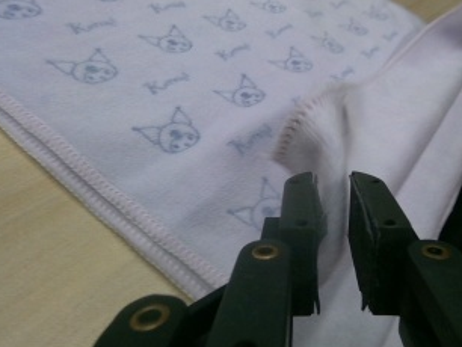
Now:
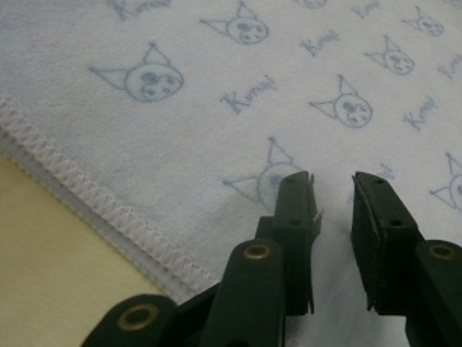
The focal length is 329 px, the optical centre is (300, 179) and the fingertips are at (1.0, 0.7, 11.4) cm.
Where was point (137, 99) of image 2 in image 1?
[81, 81]
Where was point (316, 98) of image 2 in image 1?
[219, 88]
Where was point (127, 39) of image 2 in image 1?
[78, 45]
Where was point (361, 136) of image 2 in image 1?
[249, 111]
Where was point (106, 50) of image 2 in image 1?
[60, 51]
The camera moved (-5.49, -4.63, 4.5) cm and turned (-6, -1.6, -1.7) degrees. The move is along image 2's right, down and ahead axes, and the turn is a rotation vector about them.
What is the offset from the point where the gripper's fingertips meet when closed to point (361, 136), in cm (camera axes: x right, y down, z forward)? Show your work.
In image 1: (249, 111)
Lens distortion: small
With the camera's turn undone = (249, 111) rotated by (6, 1.6, 1.7) degrees = (260, 73)
Shift in x = 260 - 361 = -101 px
Pixels from centre = 260 - 300 = -40 px
Depth = (focal length * move right - pixels from centre * move ahead) / shift = (329 * (-5.49) - (-40) * 4.5) / (-101) = (-1806.21 - (-180)) / (-101) = -1626.21 / (-101) = 16.1 cm
Right of the camera = (x - centre x) * depth / focal length = (361 - 300) * 16.1 / 329 = 3.0 cm
Down from the camera = (y - centre y) * depth / focal length = (136 - 179) * 16.1 / 329 = -2.1 cm
Offset = (right, down, depth) - fingertips = (3.0, -2.1, 16.1) - (1.0, 0.7, 11.4) = (2.0, -2.8, 4.7) cm
Would the fingertips close on that exact spot? no
